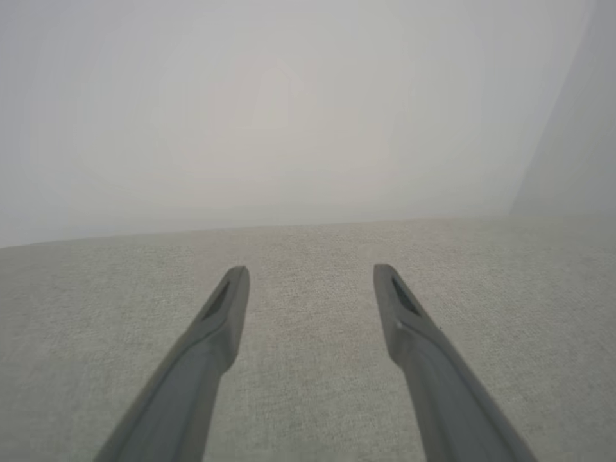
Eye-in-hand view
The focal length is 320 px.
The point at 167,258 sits 33.1 cm from the camera.
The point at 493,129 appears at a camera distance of 61.6 cm.
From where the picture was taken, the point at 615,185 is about 56.7 cm away.
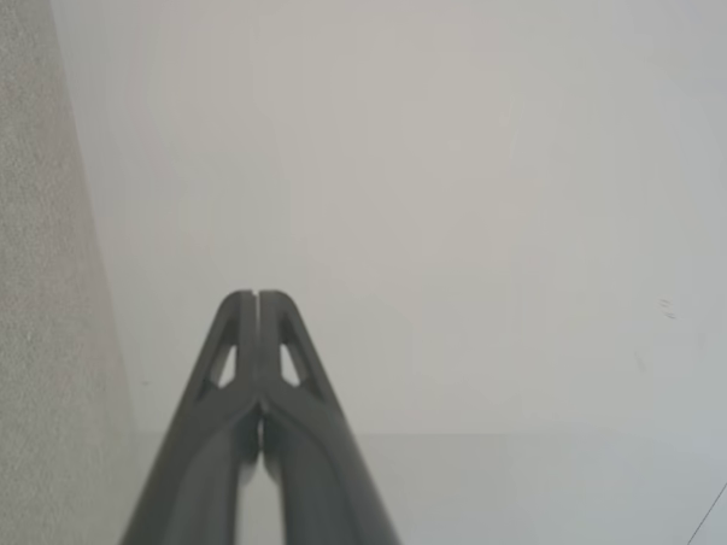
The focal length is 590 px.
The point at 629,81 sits 55.9 cm from the camera.
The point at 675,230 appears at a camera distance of 65.9 cm.
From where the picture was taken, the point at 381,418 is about 83.5 cm away.
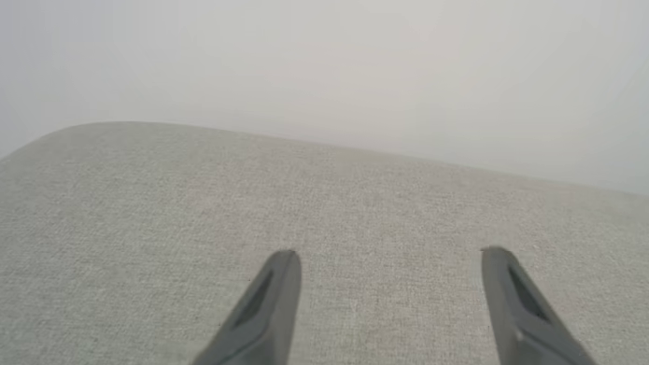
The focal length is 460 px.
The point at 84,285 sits 28.7 cm from the camera.
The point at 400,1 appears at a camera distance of 61.0 cm.
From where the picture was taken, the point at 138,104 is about 73.2 cm away.
